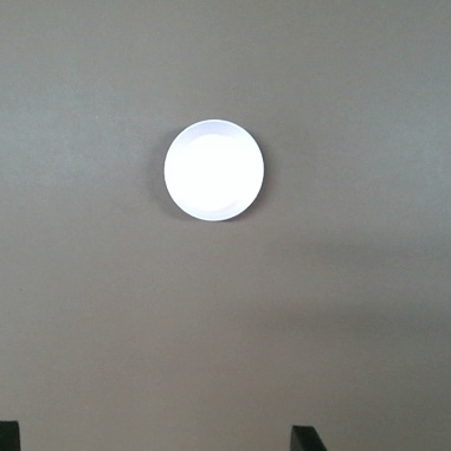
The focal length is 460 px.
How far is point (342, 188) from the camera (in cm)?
59.2
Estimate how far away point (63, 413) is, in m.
0.677
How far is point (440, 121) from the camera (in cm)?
56.8
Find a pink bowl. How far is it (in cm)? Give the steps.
Pixel: (213, 171)
Edges: (163, 171), (264, 171)
Size in pixels = 264 − 163 = 101 px
Physical size ≈ 12.5 cm
Depth = focal length × physical size / size in pixels = 460 × 12.5 / 101 = 56.9 cm
